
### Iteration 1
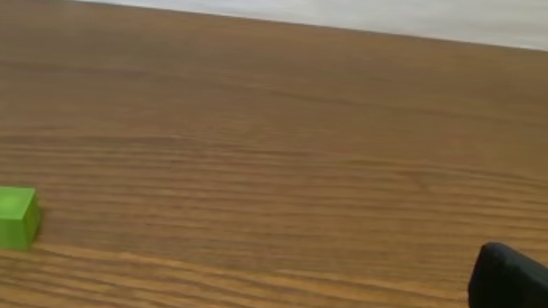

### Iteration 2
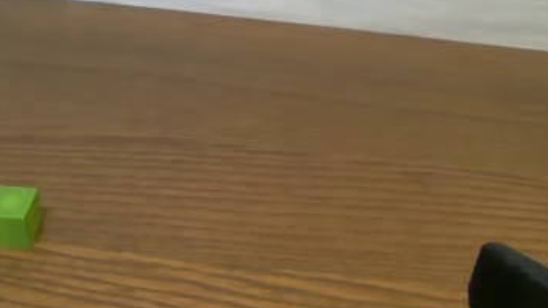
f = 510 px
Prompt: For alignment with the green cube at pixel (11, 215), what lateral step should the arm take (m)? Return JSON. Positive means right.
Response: {"right_m": -0.125}

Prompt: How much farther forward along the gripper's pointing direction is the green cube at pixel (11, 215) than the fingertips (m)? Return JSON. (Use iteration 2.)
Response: {"value_m": 0.159}

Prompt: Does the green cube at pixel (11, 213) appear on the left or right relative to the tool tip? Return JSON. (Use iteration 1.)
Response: {"value": "left"}

